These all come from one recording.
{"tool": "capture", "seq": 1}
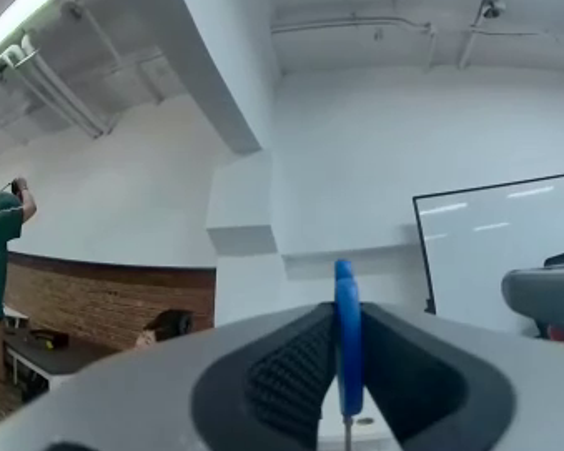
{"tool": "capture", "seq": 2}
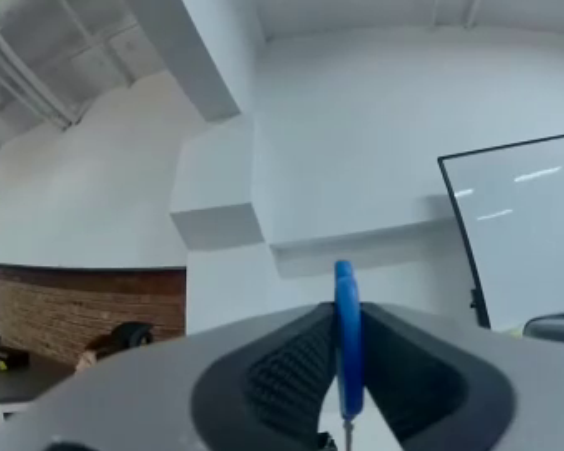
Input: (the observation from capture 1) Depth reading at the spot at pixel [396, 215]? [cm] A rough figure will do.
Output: 143
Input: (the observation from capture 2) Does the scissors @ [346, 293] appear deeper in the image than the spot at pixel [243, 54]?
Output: no
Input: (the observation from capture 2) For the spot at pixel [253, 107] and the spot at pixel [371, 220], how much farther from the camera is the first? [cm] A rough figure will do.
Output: 33
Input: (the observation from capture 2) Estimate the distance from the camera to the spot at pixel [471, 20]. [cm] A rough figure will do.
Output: 119
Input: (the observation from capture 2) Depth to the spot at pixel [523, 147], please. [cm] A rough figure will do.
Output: 76
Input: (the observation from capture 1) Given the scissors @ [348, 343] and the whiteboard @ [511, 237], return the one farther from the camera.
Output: whiteboard
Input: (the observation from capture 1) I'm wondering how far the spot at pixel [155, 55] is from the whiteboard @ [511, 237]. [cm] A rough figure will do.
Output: 306
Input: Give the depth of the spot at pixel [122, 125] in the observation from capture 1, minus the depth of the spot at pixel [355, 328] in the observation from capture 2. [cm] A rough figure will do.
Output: 239
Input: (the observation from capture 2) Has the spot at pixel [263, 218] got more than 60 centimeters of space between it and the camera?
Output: yes
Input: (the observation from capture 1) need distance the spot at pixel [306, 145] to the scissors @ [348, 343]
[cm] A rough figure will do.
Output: 176
